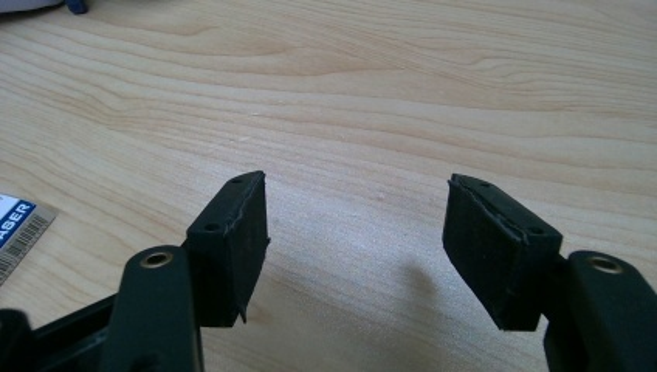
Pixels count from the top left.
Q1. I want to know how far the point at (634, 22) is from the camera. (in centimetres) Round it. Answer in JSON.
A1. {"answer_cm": 19}

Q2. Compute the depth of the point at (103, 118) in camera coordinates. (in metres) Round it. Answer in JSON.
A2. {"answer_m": 0.15}

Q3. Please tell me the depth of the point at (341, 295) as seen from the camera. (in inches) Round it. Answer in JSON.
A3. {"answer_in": 4}

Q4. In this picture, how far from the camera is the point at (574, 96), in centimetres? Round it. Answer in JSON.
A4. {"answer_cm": 16}

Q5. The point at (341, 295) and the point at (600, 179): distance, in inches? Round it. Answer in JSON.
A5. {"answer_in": 5}

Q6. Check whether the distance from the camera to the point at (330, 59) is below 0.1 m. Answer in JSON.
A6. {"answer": false}

